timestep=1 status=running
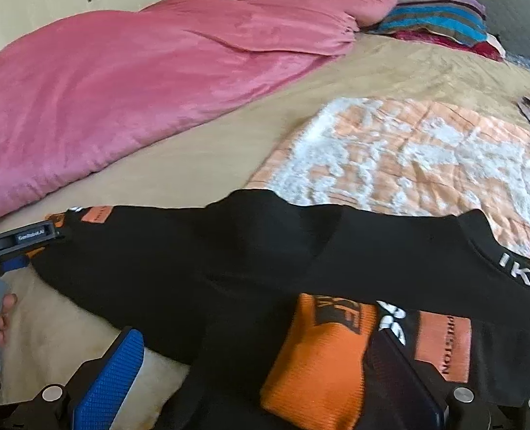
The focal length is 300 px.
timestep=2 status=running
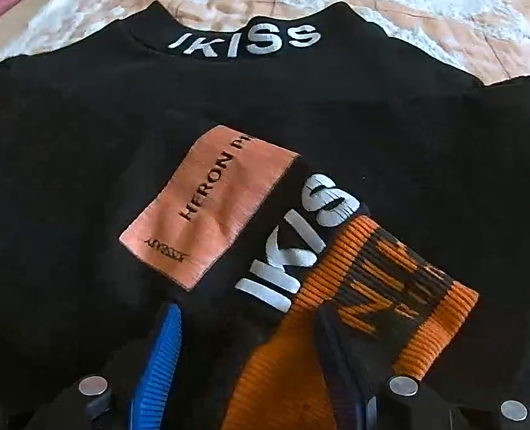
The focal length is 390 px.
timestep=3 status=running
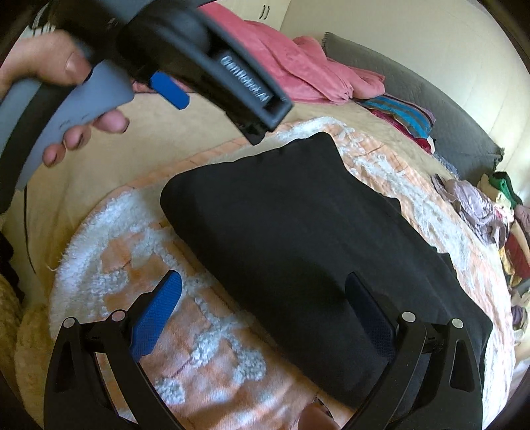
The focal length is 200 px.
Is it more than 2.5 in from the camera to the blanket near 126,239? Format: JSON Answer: {"value": true}
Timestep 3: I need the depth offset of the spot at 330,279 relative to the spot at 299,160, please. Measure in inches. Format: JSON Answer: {"value_in": -3.3}
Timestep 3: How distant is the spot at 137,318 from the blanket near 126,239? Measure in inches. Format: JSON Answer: {"value_in": 3.3}
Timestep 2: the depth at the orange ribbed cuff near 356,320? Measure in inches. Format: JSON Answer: {"value_in": 4.3}
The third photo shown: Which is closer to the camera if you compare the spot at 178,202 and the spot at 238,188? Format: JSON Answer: {"value": "spot at 178,202"}
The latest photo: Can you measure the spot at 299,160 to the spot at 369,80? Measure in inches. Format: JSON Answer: {"value_in": 65.6}
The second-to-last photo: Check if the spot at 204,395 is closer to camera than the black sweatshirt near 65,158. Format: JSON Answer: {"value": true}
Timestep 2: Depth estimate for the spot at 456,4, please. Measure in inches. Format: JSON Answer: {"value_in": 9.7}
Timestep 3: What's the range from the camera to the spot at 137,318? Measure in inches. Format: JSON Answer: {"value_in": 2.5}
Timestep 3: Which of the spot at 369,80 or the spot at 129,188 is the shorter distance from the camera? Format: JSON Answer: {"value": "spot at 129,188"}
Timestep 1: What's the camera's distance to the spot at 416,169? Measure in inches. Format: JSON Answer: {"value_in": 12.2}
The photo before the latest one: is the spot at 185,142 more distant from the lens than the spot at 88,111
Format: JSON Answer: {"value": false}
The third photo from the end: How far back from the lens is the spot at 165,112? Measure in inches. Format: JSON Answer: {"value_in": 18.3}
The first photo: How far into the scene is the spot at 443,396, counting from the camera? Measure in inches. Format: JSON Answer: {"value_in": 2.4}
